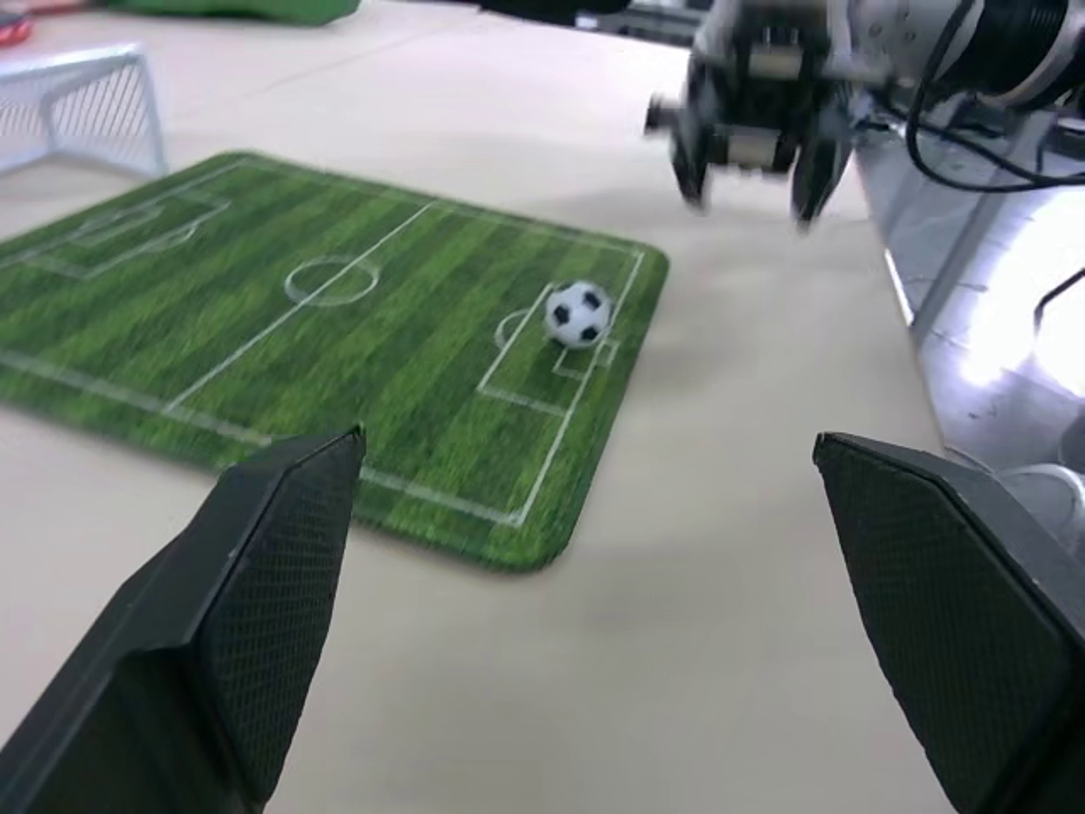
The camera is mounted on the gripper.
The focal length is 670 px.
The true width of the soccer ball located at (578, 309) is 22 mm.
